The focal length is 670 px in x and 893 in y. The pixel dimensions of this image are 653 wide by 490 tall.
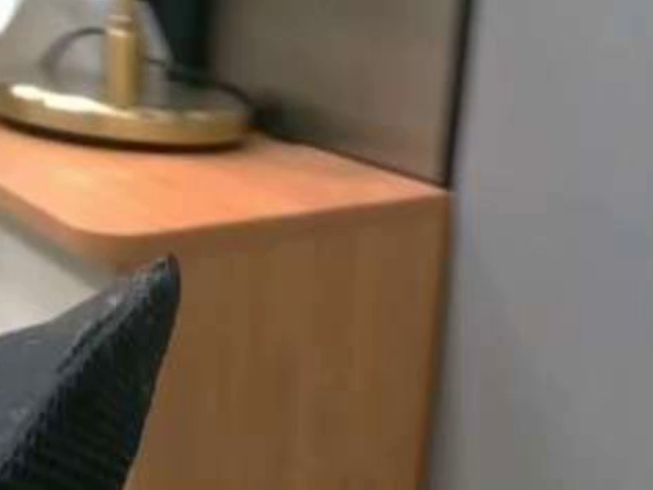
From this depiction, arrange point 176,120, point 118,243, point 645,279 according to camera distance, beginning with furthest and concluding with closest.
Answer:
point 176,120, point 645,279, point 118,243

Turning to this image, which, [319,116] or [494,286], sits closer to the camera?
[494,286]

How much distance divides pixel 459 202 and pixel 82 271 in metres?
0.316

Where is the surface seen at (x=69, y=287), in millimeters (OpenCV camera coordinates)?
(-141, 18, 396)

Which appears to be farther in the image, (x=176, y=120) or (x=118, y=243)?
(x=176, y=120)

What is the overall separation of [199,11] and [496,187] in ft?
1.425

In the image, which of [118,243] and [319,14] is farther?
[319,14]

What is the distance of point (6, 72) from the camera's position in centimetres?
68.6

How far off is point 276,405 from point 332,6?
33.5 cm

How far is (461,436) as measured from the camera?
59.5 cm

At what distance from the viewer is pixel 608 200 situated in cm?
47.6

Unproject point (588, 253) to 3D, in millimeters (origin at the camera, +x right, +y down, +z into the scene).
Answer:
(199, 5, 491)

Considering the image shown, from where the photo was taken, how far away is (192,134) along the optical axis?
583mm

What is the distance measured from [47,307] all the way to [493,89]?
1.134 feet

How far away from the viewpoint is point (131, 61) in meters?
0.644

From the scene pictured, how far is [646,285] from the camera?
45.9 cm

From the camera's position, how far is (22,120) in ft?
1.898

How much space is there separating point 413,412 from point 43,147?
1.090 feet

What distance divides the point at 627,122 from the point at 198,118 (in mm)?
346

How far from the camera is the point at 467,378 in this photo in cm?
58.5

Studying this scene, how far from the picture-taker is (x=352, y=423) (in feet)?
1.745

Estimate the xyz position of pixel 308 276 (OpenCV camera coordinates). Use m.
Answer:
(-0.011, 0.017, 0.469)

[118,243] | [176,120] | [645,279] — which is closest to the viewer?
[118,243]
